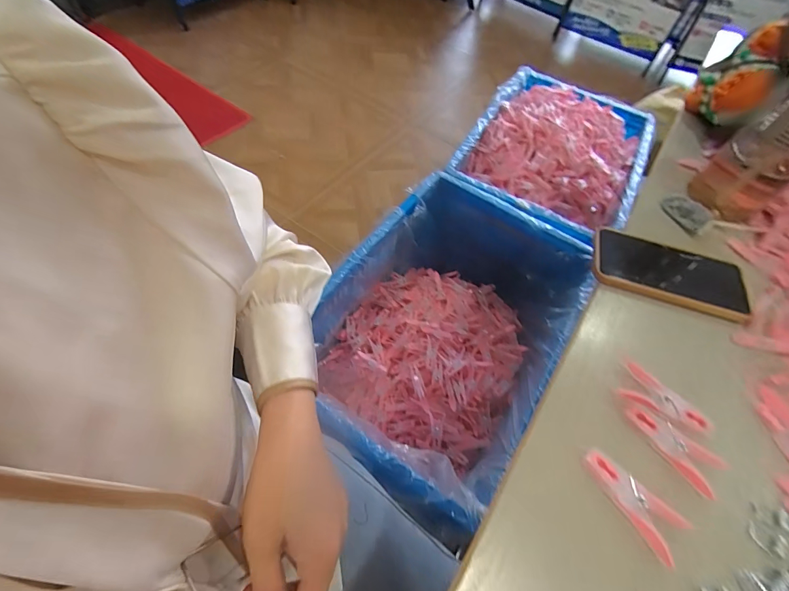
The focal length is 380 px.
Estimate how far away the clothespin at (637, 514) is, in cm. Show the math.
Opposite edges: (585, 455), (674, 564)
Real size ≈ 10.6 cm
Size in pixels = √((674 − 585)² + (564 − 455)²) = 141 px
Distance from the camera = focal length × real size / size in pixels = 380 × 10.6 / 141 = 28.6 cm
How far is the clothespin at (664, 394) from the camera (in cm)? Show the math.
Opposite edges: (623, 390), (708, 431)
Real size ≈ 8.1 cm
Size in pixels = √((708 − 623)² + (431 − 390)²) = 94 px
Distance from the camera = focal length × real size / size in pixels = 380 × 8.1 / 94 = 32.7 cm
